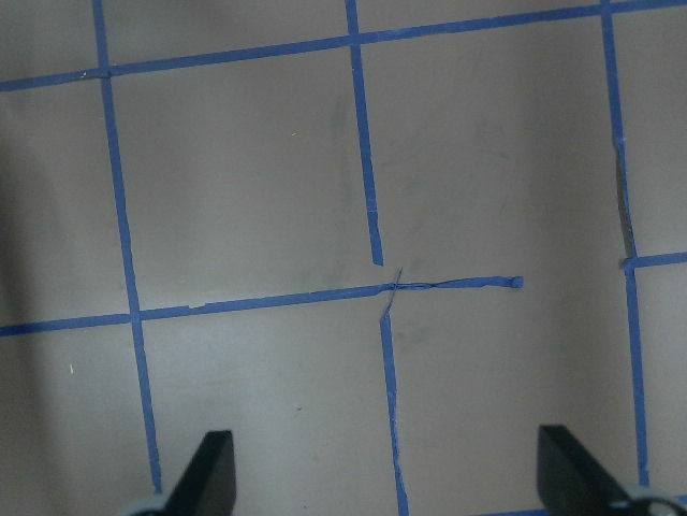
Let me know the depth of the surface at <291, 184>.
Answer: about 48.1 cm
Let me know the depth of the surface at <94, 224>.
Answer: about 48.7 cm
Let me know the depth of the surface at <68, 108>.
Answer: about 48.0 cm
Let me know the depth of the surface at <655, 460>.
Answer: about 49.0 cm
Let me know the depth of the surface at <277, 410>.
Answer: about 49.7 cm
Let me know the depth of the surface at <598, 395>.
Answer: about 48.7 cm
